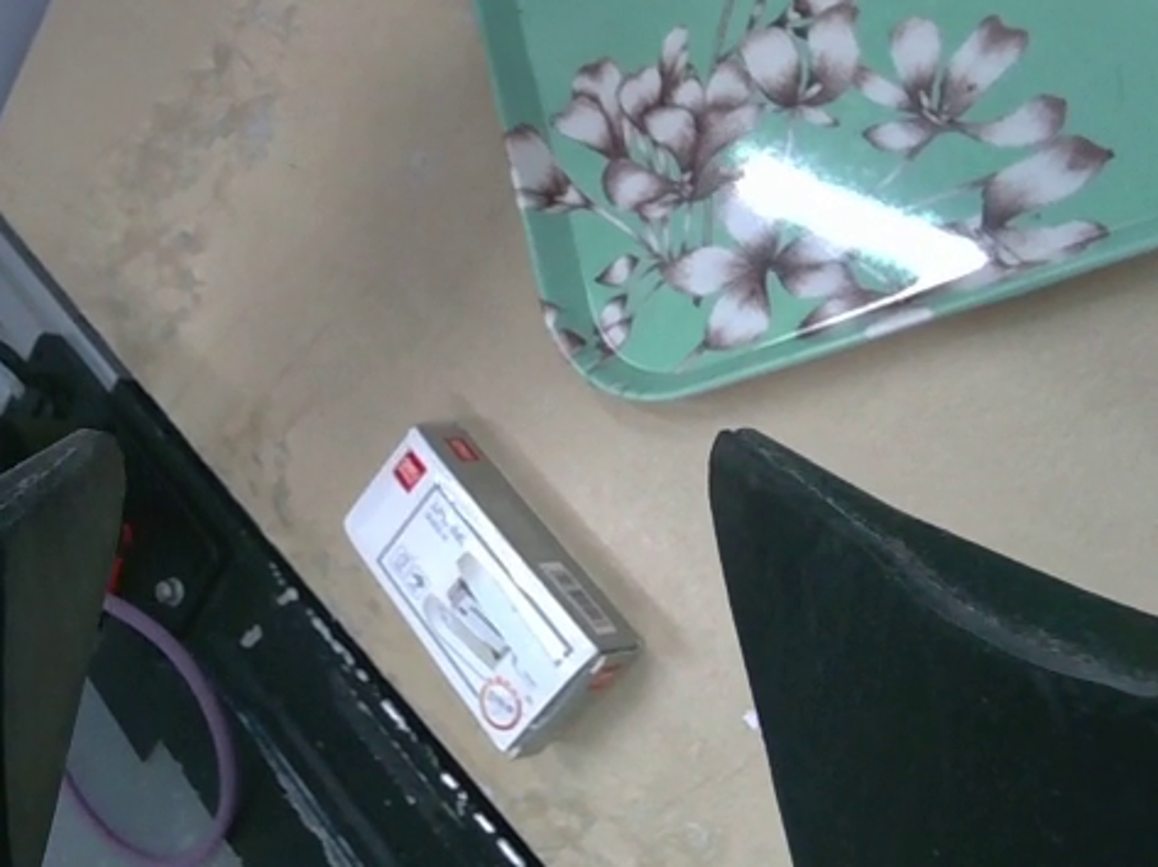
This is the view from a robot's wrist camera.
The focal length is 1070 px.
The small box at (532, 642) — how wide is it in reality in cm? 6.1 centimetres.
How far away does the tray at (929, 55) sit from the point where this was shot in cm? 32.9 centimetres.
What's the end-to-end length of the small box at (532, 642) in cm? 11.1 centimetres.
